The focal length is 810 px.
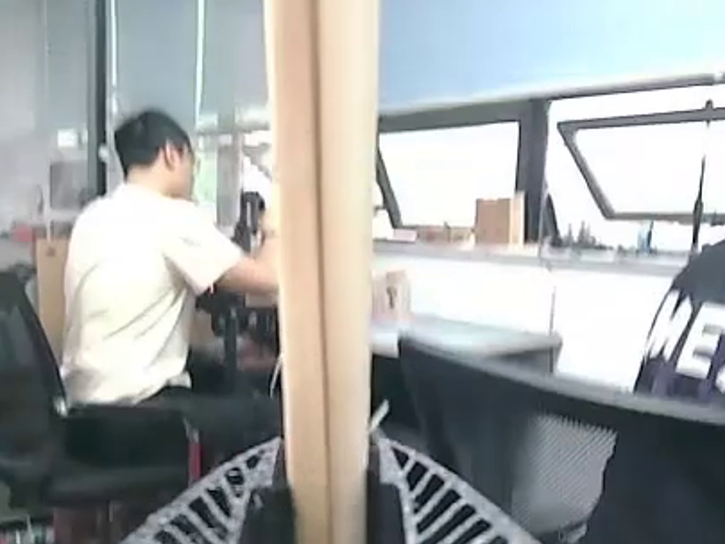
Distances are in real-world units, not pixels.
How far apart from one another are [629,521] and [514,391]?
139 millimetres

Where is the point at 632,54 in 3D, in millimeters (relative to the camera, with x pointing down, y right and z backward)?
(-678, 846, -2581)

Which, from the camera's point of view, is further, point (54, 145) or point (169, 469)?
point (54, 145)

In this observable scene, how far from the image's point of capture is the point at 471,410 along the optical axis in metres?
0.759

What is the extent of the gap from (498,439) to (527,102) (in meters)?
2.313

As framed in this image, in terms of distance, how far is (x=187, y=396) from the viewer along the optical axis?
2015 mm

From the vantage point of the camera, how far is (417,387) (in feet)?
2.764

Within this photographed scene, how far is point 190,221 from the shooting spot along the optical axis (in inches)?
77.89

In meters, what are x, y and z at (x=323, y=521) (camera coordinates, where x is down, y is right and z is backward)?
(0.038, -0.006, -0.121)

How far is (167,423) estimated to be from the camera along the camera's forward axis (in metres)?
1.848

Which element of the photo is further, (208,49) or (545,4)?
(208,49)

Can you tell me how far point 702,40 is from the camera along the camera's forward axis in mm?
2418

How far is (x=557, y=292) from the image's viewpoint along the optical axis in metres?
2.572

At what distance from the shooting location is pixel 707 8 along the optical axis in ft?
7.873

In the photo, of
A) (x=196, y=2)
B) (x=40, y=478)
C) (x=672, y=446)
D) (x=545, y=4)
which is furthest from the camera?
(x=196, y=2)

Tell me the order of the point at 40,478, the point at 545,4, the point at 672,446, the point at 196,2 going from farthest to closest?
the point at 196,2 > the point at 545,4 > the point at 40,478 > the point at 672,446

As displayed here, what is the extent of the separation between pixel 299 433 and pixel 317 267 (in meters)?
0.026

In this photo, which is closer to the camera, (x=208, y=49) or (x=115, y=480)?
(x=115, y=480)

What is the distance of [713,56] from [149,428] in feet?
6.175

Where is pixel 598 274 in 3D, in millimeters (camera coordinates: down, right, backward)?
(9, 718, -2464)

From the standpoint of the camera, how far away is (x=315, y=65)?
10.2 cm

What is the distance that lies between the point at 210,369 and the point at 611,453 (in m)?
1.701

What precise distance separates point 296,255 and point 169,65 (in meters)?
3.552
